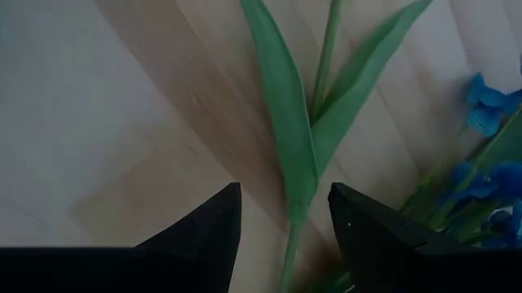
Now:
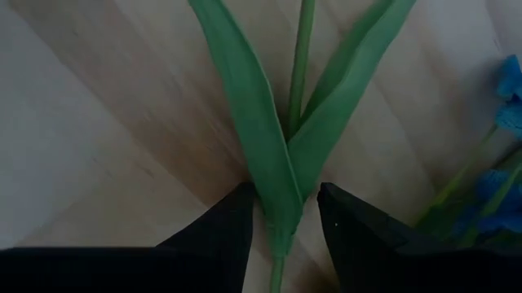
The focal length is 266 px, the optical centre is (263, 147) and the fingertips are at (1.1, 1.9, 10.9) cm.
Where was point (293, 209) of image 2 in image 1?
[311, 182]
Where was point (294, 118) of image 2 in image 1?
[316, 112]
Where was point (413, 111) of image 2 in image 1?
[404, 111]
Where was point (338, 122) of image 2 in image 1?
[348, 117]
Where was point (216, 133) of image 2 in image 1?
[249, 118]
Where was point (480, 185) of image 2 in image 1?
[454, 172]
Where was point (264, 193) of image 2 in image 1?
[288, 168]
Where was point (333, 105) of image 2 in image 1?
[346, 104]
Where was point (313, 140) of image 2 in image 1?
[330, 126]
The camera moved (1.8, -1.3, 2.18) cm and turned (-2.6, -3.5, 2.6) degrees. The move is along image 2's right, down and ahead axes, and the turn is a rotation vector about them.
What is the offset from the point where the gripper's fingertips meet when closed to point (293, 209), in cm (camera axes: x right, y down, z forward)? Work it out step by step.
Same point in image 1: (311, 182)
Lens distortion: small
Corrected for the turn = (311, 182) rotated by (2.6, 3.5, -2.6) degrees = (329, 168)
Disparity in y = 168 - 209 = -41 px
Pixels from centre = 168 - 147 = 21 px
Depth = (focal length * move down - pixels from centre * move ahead) / disparity = (266 * (-1.3) - 21 * 2.18) / (-41) = (-345.8 - 45.78) / (-41) = -391.58 / (-41) = 9.6 cm
Right of the camera = (x - centre x) * depth / focal length = (293 - 263) * 9.6 / 266 = 1.1 cm
Down from the camera = (y - centre y) * depth / focal length = (209 - 147) * 9.6 / 266 = 2.2 cm
From the fingertips = (right, down, depth) - fingertips = (1.1, 2.2, 9.6) - (1.1, 1.9, 10.9) = (0.0, 0.3, -1.3) cm
Between the fingers? yes
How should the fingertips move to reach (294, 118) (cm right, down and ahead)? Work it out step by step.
Same point in image 1: (316, 112)
Lens distortion: small
Corrected for the turn = (316, 112) rotated by (2.6, 3.5, -2.6) degrees = (332, 96)
Disparity in x = 332 - 294 = 38 px
Pixels from centre = 332 - 263 = 69 px
Depth = (focal length * move right - pixels from centre * move ahead) / disparity = (266 * 1.8 - 69 * 2.18) / 38 = (478.8 - 150.42) / 38 = 328.38 / 38 = 8.6 cm
Right of the camera = (x - centre x) * depth / focal length = (294 - 263) * 8.6 / 266 = 1.0 cm
Down from the camera = (y - centre y) * depth / focal length = (118 - 147) * 8.6 / 266 = -0.9 cm
From the fingertips = (right, down, depth) - fingertips = (1.0, -0.9, 8.6) - (1.1, 1.9, 10.9) = (-0.1, -2.8, -2.3) cm
Between the fingers? no
